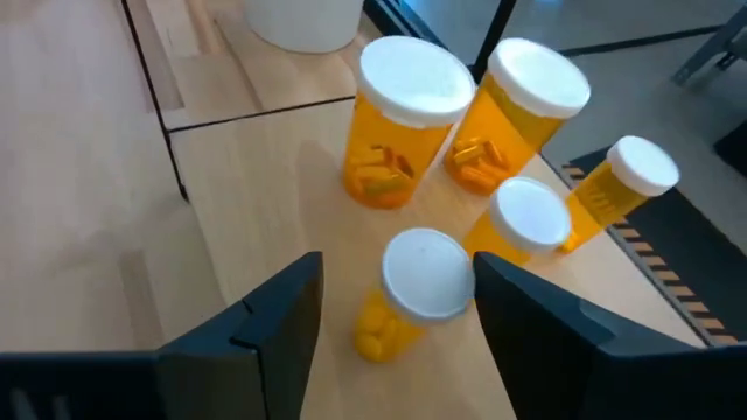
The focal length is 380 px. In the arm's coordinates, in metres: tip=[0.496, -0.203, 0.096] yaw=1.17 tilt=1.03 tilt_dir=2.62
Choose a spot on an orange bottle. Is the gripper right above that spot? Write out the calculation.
Orange bottle: at (407, 291)
Going straight down, the gripper lands at: (409, 278)
Gap right in the image: about -0.004 m
Gap up in the image: about -0.009 m
Image right, in the arm's axes = (cos(yaw), sin(yaw)) = (cos(1.17), sin(1.17)) = (0.390, 0.921)
Image up, in the arm's axes = (-sin(yaw), cos(yaw)) = (-0.921, 0.390)
Move = gap right * image right + gap up * image up = -0.004 * (0.390, 0.921) + (-0.009) * (-0.921, 0.390) = (0.007, -0.007) m
Goal = tip + move = (0.496, -0.203) + (0.007, -0.007) = (0.503, -0.210) m
Length of the move = sqrt(0.007^2 + (-0.007)^2) = 0.010 m
Lined up (within 0.02 m)? 0.010 < 0.02, so yes
